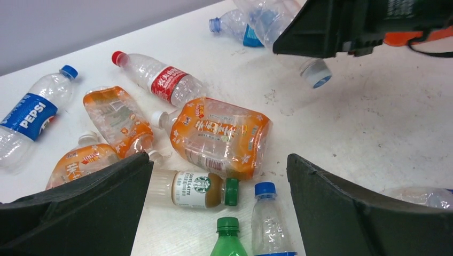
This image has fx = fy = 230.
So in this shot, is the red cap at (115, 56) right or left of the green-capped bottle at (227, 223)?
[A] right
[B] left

[B] left

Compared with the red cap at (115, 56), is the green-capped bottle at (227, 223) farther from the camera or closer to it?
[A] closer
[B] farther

[A] closer

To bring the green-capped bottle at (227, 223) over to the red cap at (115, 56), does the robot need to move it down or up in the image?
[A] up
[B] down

[A] up

